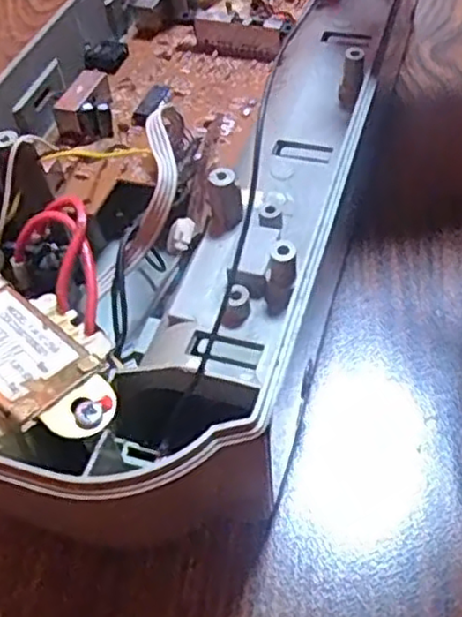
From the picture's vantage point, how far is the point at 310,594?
0.16 meters

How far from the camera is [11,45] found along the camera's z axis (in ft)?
1.05

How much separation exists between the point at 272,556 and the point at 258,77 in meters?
0.17

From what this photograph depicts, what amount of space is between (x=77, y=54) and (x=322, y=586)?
0.666 ft

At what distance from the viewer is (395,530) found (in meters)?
0.17

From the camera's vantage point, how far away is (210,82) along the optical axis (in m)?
0.25

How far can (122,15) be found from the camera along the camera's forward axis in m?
0.28

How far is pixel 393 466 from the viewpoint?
0.579 ft

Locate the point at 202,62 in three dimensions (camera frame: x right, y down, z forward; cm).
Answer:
(-1.1, -9.5, 25.8)

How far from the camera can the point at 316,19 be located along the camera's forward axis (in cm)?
24.3

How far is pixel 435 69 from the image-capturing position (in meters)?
0.28

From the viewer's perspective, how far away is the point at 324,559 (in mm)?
166

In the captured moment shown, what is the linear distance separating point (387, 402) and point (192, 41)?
6.55 inches

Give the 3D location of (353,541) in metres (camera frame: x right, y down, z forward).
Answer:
(0.029, 0.055, 0.168)

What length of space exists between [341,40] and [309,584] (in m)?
0.17

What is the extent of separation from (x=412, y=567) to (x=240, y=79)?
17.4 centimetres

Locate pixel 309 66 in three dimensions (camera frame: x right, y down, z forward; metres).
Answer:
(0.027, -0.082, 0.225)
